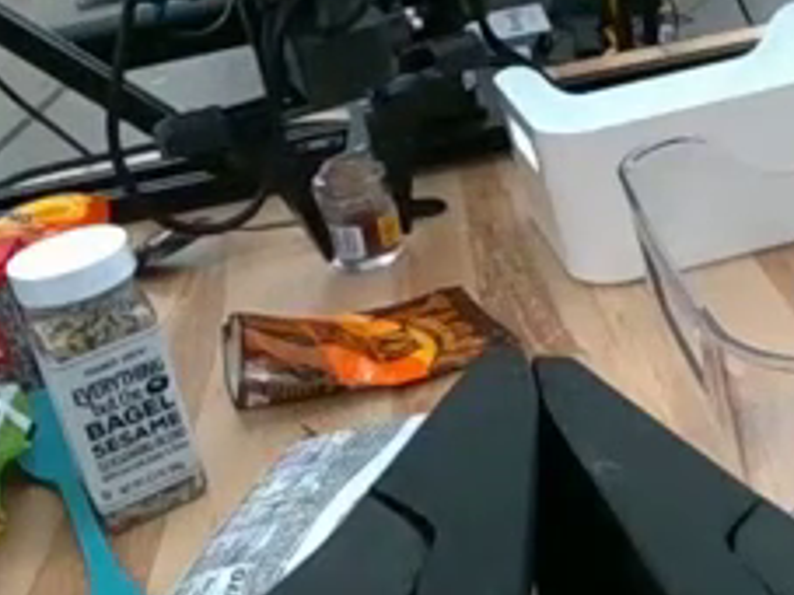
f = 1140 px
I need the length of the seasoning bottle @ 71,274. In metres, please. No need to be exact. 0.11 m
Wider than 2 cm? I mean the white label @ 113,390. yes
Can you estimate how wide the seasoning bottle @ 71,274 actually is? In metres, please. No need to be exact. 0.04 m
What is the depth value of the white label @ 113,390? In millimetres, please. 422 mm
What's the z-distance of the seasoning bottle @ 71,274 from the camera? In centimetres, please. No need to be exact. 40 cm
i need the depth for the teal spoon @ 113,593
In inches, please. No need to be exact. 16 in
